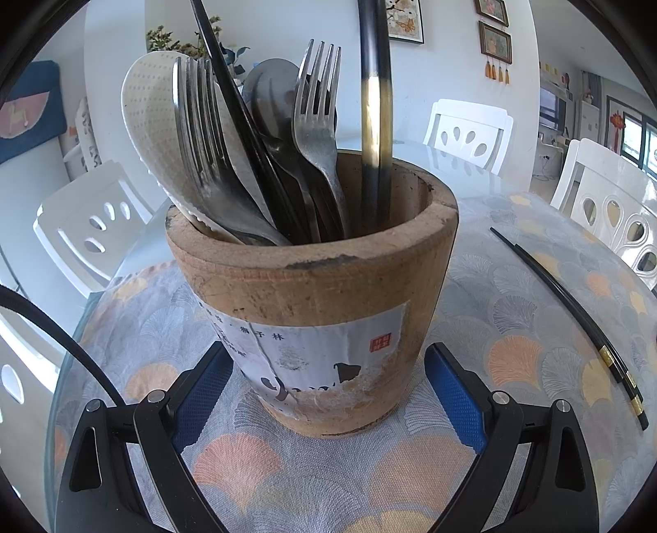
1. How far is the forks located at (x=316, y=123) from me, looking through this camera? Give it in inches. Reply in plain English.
Looking through the camera, the forks located at (x=316, y=123) is about 3.5 inches away.
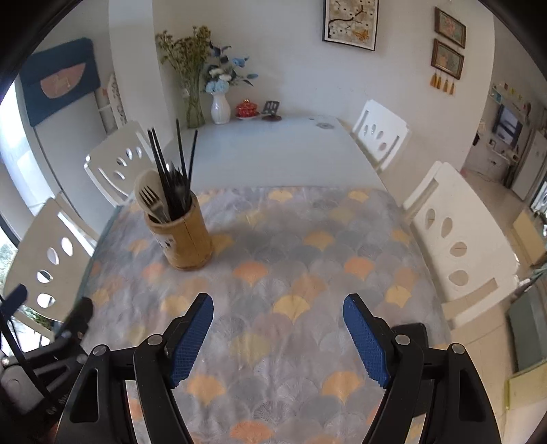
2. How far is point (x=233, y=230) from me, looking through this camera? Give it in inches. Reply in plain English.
Looking through the camera, point (x=233, y=230) is about 16.8 inches away.
